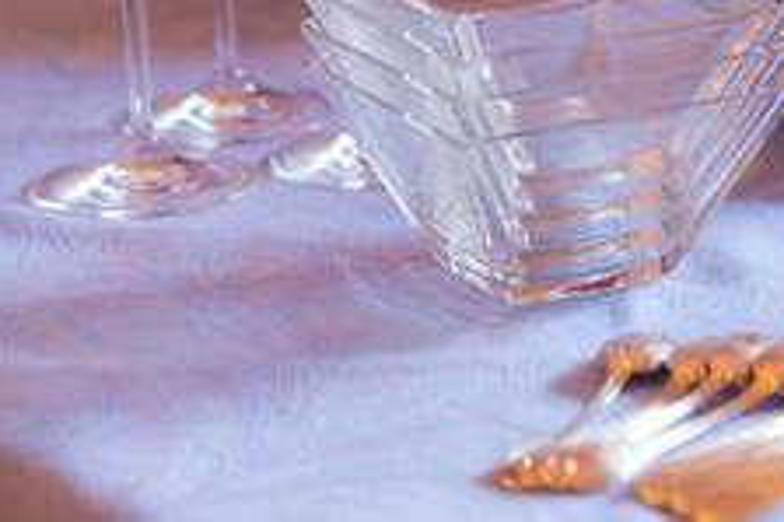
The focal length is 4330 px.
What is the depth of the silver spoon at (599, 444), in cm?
119.4
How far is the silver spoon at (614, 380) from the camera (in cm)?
122.7
